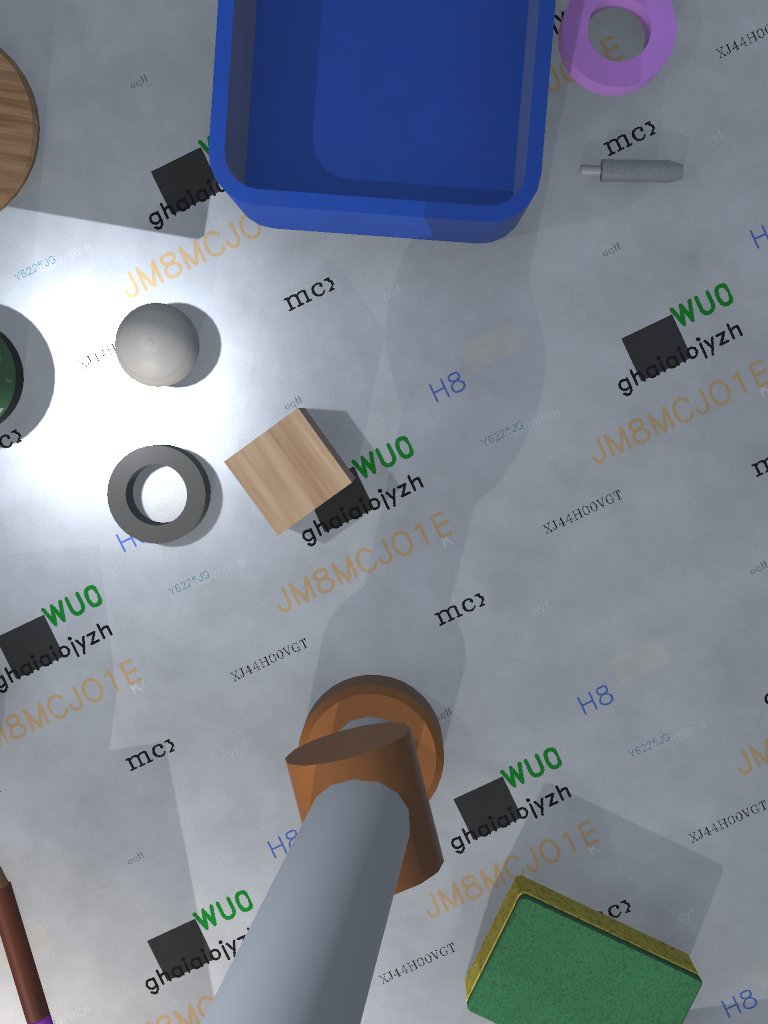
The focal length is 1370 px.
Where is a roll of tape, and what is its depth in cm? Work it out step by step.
Location: (604, 69)
Opposite edges: (559, 48), (672, 48)
Apparent size = 672 - 559 = 113 px
Physical size: about 5.7 cm
Depth = focal length * physical size / apparent size = 1370 * 5.7 / 113 = 69.1 cm
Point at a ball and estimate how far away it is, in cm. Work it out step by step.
Location: (157, 344)
Opposite edges: (127, 315), (187, 374)
Apparent size = sqrt((187 - 127)^2 + (374 - 315)^2) = 84 px
Physical size: about 4.2 cm
Depth = focal length * physical size / apparent size = 1370 * 4.2 / 84 = 68.5 cm
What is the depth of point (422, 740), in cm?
70.1
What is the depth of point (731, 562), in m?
0.726
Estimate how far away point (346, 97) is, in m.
0.709
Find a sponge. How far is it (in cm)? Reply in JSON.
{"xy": [574, 966], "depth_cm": 70.8}
